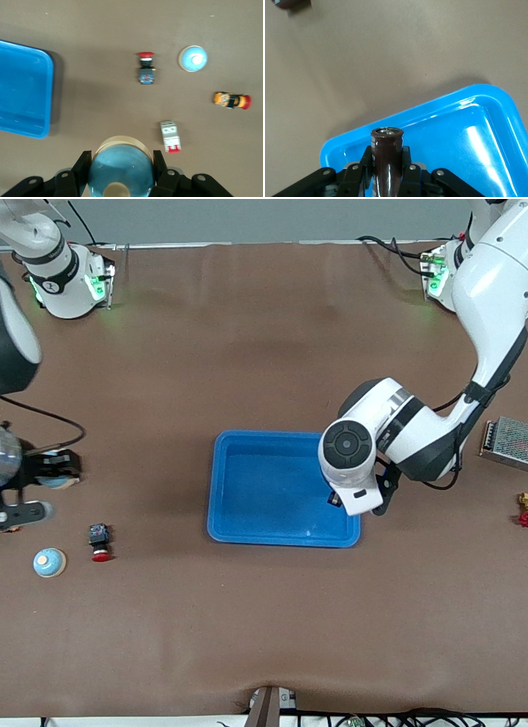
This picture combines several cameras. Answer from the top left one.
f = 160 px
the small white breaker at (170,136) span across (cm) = 4.0
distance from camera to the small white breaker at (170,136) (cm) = 41.1
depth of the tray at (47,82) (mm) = 419
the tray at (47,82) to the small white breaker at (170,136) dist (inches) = 13.9
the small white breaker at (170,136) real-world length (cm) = 8.6
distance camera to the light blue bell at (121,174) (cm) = 12.3
